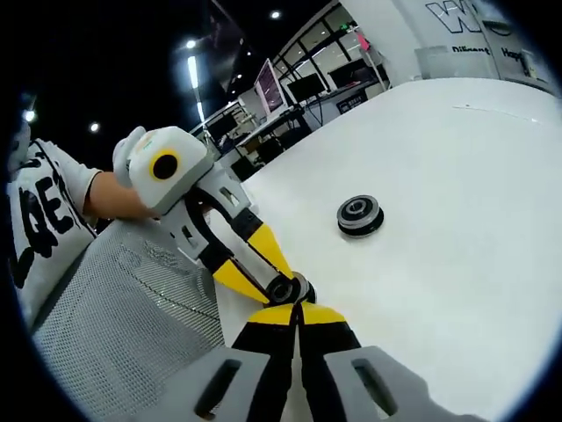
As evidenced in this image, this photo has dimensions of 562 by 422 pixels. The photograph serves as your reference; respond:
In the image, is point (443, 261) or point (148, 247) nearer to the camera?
point (443, 261)

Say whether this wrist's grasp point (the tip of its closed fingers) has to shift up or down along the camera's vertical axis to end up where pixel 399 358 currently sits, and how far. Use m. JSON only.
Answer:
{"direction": "down", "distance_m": 0.020}

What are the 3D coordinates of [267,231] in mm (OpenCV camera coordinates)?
(-18, 12, 148)

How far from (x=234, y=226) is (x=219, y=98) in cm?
525.4

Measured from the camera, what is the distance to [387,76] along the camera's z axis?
1650mm

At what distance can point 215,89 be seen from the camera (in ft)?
11.420

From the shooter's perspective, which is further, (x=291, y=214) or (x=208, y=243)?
(x=291, y=214)

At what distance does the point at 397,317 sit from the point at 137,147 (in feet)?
0.783

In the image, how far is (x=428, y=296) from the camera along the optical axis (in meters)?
0.087

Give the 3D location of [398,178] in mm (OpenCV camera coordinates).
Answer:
(129, -46, 191)

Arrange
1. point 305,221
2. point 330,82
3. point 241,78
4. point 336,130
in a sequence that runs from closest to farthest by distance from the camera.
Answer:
point 305,221 < point 336,130 < point 330,82 < point 241,78

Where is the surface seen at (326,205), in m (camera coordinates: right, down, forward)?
(0.046, -0.014, 0.232)

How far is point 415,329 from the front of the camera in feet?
0.253

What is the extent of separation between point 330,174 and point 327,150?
124 mm

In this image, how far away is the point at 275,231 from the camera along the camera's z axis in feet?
0.818

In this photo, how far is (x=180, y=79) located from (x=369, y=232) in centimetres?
401.8

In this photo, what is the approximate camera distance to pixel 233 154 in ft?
11.264

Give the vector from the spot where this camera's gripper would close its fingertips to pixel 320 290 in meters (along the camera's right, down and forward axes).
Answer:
(0.021, -0.001, 0.017)

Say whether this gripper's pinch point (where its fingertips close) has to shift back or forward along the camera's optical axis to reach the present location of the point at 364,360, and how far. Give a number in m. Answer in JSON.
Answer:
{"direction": "back", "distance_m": 0.079}

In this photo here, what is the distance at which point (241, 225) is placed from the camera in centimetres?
15.1

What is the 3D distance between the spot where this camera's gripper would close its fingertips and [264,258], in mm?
42

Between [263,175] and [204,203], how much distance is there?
325 millimetres

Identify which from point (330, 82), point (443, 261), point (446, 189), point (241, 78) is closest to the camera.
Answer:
point (443, 261)

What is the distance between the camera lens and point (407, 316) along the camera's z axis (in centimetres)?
8.7

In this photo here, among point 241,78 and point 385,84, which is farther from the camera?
point 241,78

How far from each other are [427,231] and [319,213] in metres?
0.132

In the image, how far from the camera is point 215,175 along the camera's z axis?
16.7cm
